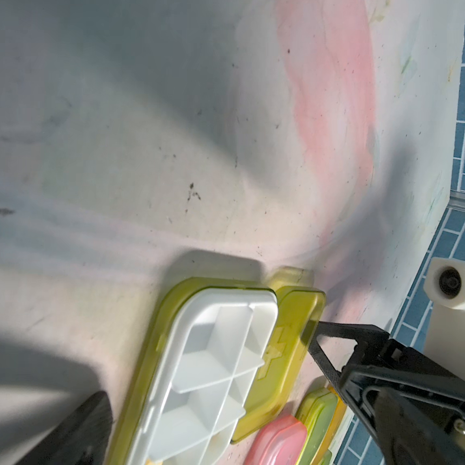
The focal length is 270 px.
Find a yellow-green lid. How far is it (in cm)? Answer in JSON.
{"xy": [302, 301], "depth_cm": 18.0}
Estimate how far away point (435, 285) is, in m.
0.177
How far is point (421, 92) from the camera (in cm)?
24.8
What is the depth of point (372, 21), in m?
0.149
